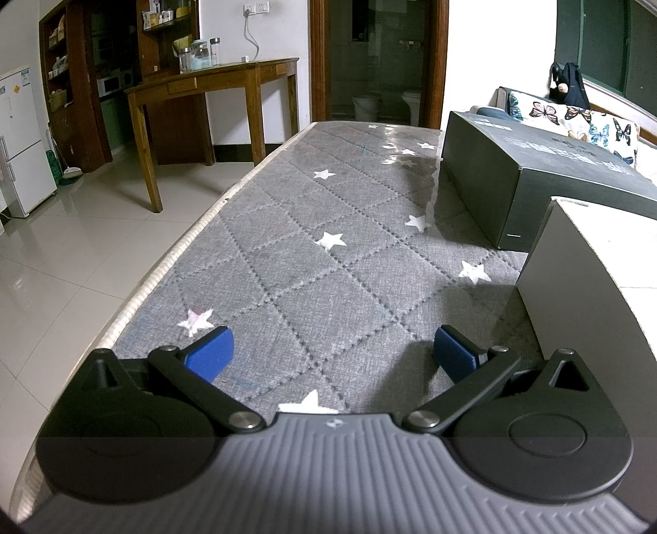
Depth-wise, the surface at column 260, row 334 or the surface at column 298, row 42: which comes first?
the surface at column 260, row 334
In this photo, does the surface at column 508, row 190 lie less than 43cm from the point the shot was taken from?
yep
Ranking the surface at column 386, row 68 and the surface at column 593, row 197 by distance from the camera, which comes out farther?
the surface at column 386, row 68
Estimate the distance that separates the surface at column 298, row 42 and the surface at column 195, row 266.
approximately 205.9cm
is the camera less than 36cm away from the surface at column 195, row 266
yep
Under 100cm from the camera, the surface at column 258, row 35?
nope
